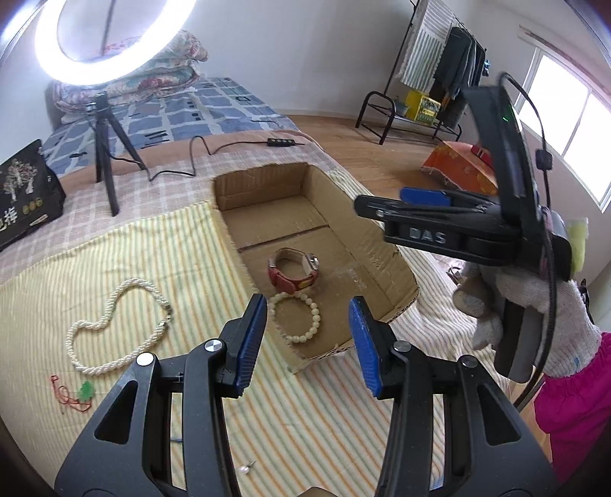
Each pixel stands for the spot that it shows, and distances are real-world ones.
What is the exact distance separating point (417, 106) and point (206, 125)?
1849 millimetres

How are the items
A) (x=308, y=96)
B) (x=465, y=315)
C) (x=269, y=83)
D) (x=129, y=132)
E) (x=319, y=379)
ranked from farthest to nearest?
1. (x=308, y=96)
2. (x=269, y=83)
3. (x=129, y=132)
4. (x=465, y=315)
5. (x=319, y=379)

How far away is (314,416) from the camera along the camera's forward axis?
0.595 ft

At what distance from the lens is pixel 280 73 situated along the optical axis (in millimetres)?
1380

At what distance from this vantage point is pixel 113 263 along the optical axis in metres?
0.227

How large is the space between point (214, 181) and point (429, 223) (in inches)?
10.42

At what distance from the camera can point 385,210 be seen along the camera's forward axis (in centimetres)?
13.5

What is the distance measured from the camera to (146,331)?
0.193 metres

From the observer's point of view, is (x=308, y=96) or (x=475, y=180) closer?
(x=475, y=180)

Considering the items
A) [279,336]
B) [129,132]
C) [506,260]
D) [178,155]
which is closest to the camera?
[506,260]

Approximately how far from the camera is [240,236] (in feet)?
1.000

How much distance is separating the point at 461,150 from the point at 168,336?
1809mm

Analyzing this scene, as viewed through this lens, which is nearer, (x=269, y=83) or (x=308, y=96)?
(x=269, y=83)

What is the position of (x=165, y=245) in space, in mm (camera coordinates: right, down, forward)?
(-185, 5, 269)

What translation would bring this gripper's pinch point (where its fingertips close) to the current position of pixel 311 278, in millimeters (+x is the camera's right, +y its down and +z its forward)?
(5, 6, 129)

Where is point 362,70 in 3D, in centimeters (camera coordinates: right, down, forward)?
(49.4, -148.7, 162.0)

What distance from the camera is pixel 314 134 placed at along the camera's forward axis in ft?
4.850

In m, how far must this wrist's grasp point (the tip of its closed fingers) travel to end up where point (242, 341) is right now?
0.055

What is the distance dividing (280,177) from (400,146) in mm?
1800

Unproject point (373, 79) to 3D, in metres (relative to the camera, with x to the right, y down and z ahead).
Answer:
(0.615, -1.486, 1.732)

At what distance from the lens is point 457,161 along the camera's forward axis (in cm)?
125.2

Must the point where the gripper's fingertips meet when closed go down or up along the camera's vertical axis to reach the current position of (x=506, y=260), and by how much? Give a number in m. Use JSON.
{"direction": "up", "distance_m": 0.025}

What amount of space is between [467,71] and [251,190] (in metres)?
2.241

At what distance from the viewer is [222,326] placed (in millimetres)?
223

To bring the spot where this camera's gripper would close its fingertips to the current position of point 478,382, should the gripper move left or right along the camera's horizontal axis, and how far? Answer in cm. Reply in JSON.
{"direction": "right", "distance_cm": 5.4}

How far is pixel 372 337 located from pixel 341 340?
17.5 cm

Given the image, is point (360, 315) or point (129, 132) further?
point (129, 132)
